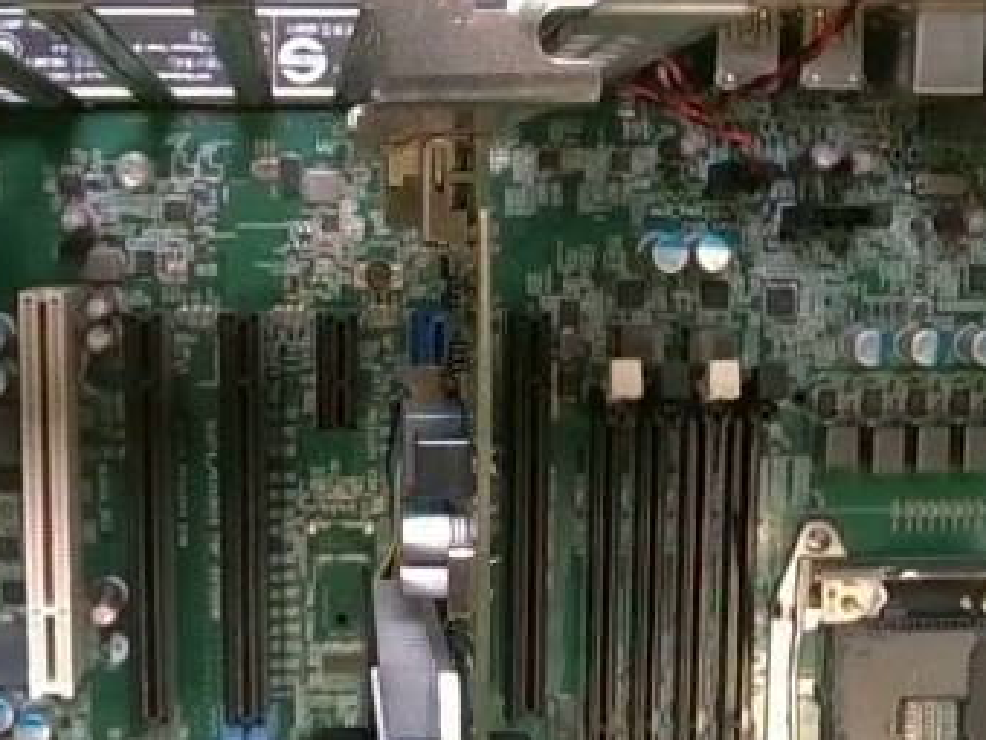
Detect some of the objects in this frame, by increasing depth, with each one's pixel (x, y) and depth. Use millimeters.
1. white PCI slot: [47, 378]; 235 mm
2. black PCIe slot: [334, 335]; 240 mm
3. black PCIe slot: [242, 372]; 242 mm
4. black PCIe slot: [149, 425]; 242 mm
5. black PCIe slot: [526, 338]; 245 mm

